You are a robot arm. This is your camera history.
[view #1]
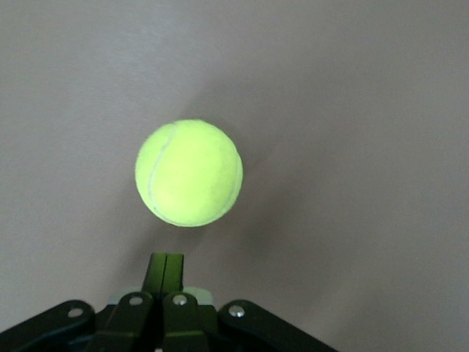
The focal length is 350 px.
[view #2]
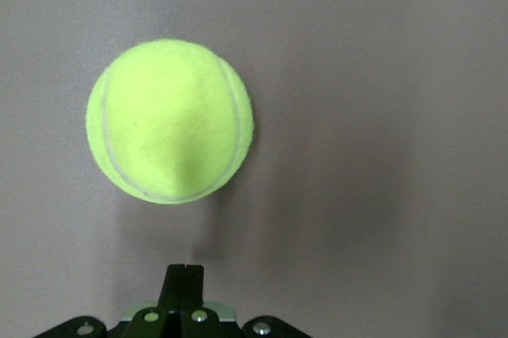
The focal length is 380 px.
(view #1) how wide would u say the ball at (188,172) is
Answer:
5.8cm
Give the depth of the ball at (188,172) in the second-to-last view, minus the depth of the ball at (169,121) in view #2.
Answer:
3.8cm
